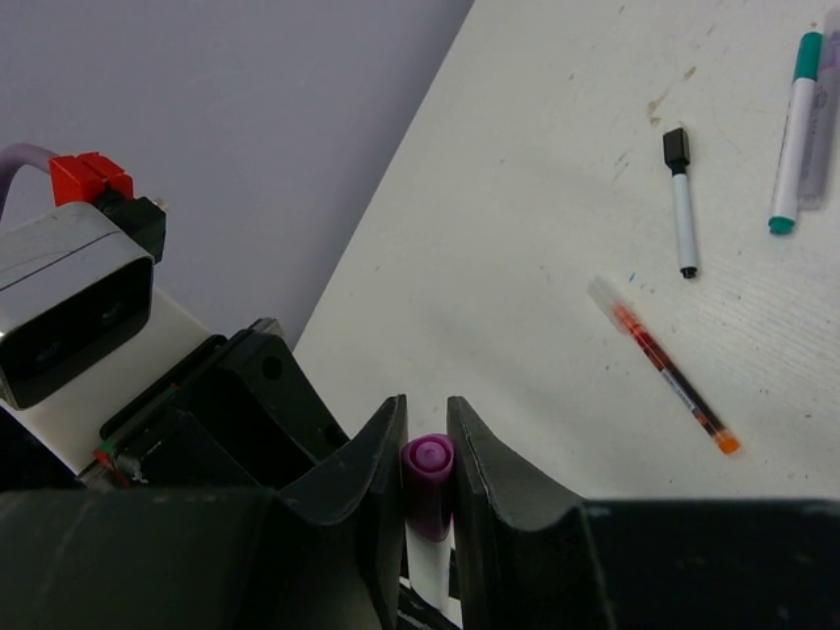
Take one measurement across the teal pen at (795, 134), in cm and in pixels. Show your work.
Real span ≈ 12.3 cm
Edges: (780, 234), (812, 31)
Apparent span = sqrt((812 - 780)^2 + (234 - 31)^2) = 206 px
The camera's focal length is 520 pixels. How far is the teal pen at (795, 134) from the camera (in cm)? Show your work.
Distance from the camera = focal length * real span / apparent span = 520 * 12.3 / 206 = 31.0 cm
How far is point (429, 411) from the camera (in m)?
0.463
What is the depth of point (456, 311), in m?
0.470
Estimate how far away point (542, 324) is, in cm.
39.8
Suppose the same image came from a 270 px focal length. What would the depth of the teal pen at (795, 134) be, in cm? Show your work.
Distance from the camera = focal length * real span / apparent span = 270 * 12.3 / 206 = 16.1 cm
